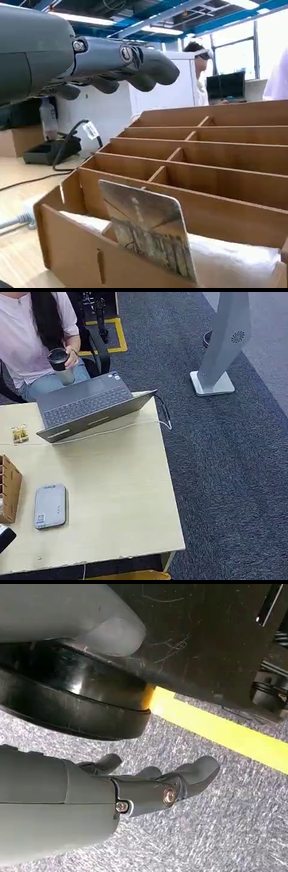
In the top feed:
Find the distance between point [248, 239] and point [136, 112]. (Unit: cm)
Around 39.5 cm, point to point.
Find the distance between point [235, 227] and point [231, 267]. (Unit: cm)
Around 2.8 cm, point to point.
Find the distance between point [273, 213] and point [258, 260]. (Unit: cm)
Around 2.5 cm, point to point.
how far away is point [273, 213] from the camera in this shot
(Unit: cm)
Its depth is about 13.5 cm.
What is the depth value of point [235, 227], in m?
Its depth is about 0.150 m.
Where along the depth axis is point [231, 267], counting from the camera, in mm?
Maybe 127 mm.
